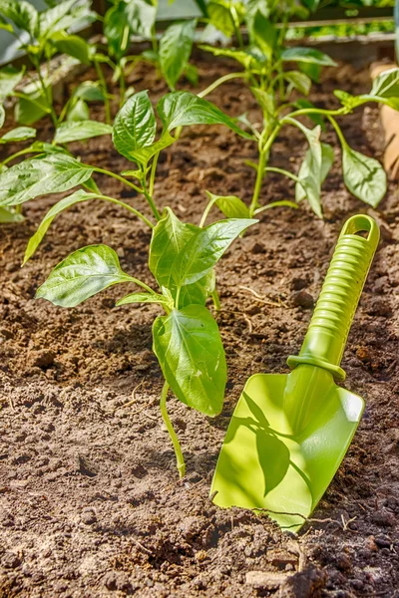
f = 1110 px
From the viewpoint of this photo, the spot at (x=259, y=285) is 117.7 cm away.
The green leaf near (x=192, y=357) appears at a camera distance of 83.4 cm.
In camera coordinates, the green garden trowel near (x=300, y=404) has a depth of 93.3 cm.
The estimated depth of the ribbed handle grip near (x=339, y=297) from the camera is 94.4 cm.
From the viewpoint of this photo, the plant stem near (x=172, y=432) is 90.5 cm away.
